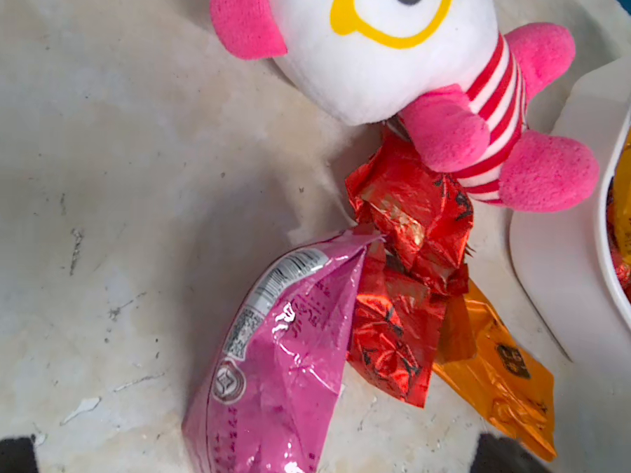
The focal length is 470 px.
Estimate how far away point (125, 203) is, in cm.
19.4
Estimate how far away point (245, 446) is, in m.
0.16
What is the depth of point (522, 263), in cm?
31.2
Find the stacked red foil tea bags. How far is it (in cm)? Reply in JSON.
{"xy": [407, 223], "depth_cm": 23.4}
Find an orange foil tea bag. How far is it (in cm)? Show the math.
Pixel: (498, 384)
Endpoints: (470, 403), (529, 354)
Apparent size = √((529 - 470)² + (403 - 354)²) = 77 px
Actual size ≈ 4.2 cm
Distance = focal length · actual size / apparent size = 470 · 4.2 / 77 = 25.6 cm
